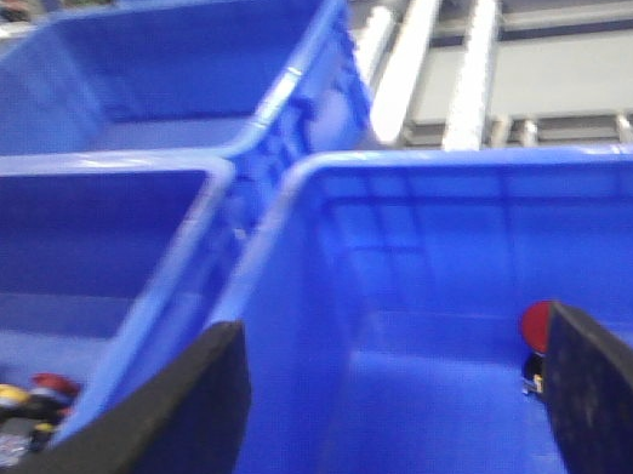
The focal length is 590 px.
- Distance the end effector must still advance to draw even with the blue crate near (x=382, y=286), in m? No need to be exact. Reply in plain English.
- Roughly 0.32 m.
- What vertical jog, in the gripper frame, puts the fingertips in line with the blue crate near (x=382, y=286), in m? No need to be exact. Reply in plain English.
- Move 0.16 m down.
